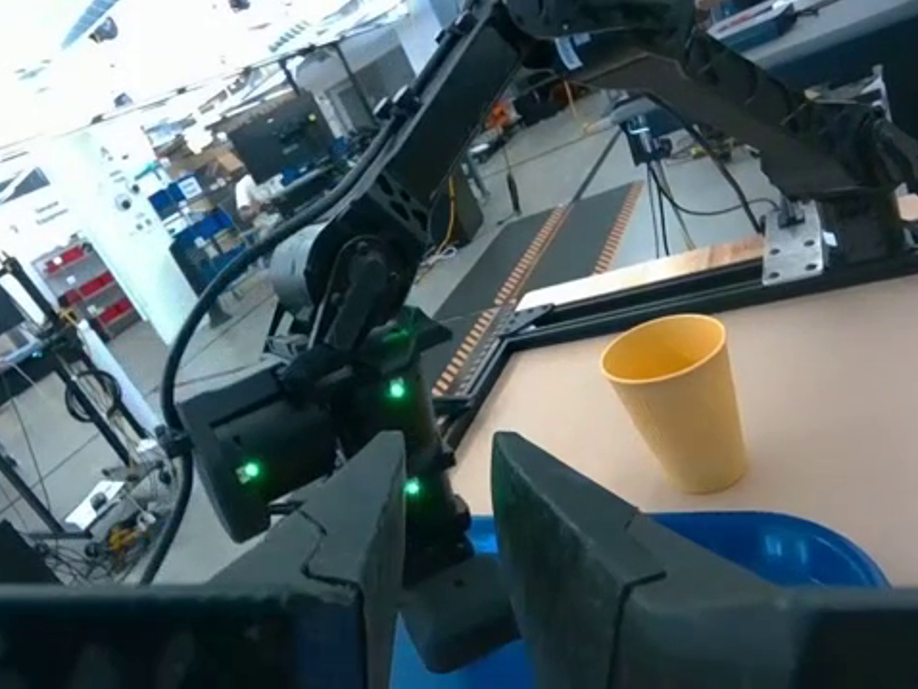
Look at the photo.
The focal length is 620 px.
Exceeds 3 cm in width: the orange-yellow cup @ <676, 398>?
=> Yes.
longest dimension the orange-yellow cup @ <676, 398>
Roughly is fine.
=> Estimated 12 cm.
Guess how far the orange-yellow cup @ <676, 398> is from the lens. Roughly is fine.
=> Somewhere near 40 cm.
